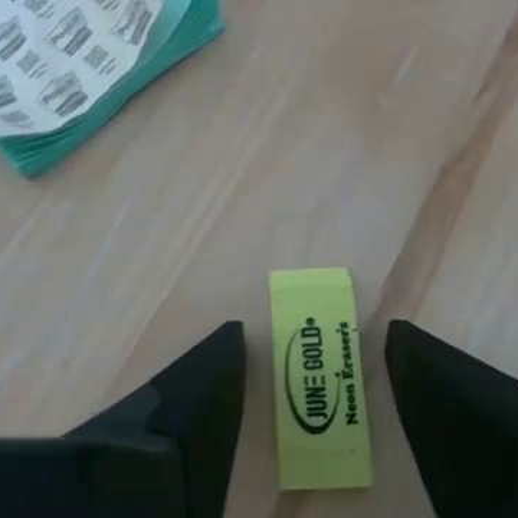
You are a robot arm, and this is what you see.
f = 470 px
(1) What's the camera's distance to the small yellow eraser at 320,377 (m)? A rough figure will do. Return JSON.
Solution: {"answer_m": 0.10}
